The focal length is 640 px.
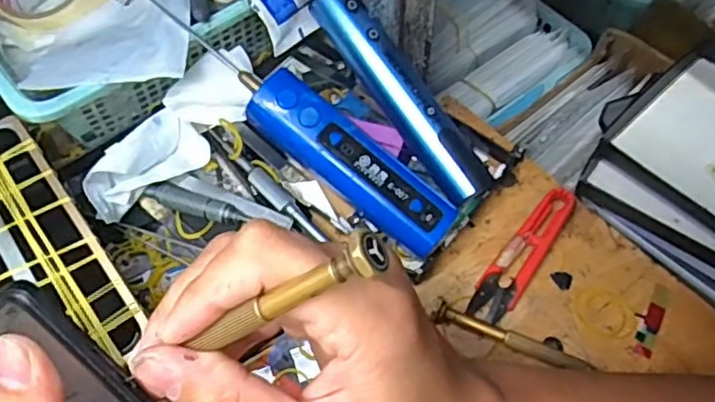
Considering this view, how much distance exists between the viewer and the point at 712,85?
1.306ft

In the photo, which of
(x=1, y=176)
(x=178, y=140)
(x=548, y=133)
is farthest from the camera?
(x=548, y=133)

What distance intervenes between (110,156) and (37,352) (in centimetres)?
17.9

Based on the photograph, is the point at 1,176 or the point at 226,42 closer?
the point at 1,176

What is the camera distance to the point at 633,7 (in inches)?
23.75

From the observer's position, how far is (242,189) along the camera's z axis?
0.403 m

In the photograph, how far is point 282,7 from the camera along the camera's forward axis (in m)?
0.383

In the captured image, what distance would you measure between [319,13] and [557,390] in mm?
254

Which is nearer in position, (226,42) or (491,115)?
(226,42)

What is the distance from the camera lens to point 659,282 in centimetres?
36.3

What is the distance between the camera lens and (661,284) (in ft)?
1.190

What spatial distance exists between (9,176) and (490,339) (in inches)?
10.93

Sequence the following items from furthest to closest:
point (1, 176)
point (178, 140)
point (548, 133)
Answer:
point (548, 133), point (178, 140), point (1, 176)

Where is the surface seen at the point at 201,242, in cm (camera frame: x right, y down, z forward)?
(-9.3, 2.5, 38.0)

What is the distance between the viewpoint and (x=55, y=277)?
0.322 metres

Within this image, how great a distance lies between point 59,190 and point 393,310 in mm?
235

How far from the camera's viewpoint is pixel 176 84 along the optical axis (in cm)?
39.6

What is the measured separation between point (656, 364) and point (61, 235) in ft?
1.055

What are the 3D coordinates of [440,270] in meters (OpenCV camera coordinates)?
(0.049, 0.041, 0.375)

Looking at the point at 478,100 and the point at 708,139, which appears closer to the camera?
the point at 708,139

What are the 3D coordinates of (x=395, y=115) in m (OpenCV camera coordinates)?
(0.023, -0.051, 0.382)

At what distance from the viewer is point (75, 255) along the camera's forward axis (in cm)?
33.0

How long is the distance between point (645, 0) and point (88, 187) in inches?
20.10
